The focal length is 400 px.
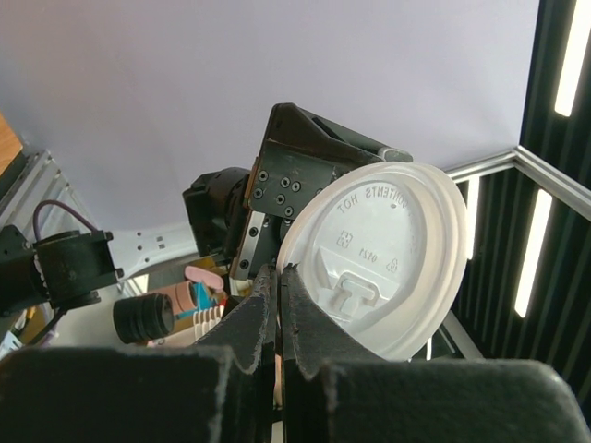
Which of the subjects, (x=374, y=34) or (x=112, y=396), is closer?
(x=112, y=396)

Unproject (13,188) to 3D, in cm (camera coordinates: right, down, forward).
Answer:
(-42.6, -4.9, 58.4)

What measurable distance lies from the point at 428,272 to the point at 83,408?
0.157m

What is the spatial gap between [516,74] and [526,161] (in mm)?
189

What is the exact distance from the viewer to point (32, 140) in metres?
0.684

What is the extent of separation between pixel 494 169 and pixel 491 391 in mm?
990

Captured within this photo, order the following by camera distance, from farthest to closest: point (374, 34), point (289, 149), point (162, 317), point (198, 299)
point (198, 299), point (162, 317), point (374, 34), point (289, 149)

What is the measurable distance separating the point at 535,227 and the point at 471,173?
8.048 ft

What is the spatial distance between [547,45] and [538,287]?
1.725m

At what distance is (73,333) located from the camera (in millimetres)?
615

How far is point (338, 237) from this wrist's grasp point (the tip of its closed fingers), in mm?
27

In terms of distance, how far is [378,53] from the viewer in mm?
720

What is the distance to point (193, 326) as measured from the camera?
0.913 meters

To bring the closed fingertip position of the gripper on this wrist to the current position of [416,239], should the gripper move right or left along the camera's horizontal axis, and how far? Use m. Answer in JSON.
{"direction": "right", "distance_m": 0.056}

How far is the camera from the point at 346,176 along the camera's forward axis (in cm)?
14.8

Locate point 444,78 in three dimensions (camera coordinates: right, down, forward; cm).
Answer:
(28.6, -27.4, 77.5)

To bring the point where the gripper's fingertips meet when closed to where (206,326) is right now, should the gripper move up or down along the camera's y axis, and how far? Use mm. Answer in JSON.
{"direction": "down", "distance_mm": 222}

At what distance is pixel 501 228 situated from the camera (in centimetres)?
331.5

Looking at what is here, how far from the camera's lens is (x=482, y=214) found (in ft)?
11.494

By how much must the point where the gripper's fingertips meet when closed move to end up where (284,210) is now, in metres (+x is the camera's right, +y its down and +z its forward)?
(0.000, -0.025, 0.082)

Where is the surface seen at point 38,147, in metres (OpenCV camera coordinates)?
(-0.459, -0.133, 0.693)

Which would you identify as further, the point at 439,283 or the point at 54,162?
the point at 54,162

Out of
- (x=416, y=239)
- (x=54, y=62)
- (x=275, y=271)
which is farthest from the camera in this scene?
(x=54, y=62)

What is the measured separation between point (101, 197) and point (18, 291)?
1.152 ft

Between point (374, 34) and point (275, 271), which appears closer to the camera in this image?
point (275, 271)

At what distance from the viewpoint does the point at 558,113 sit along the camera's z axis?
241.6 cm

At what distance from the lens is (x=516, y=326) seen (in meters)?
3.379
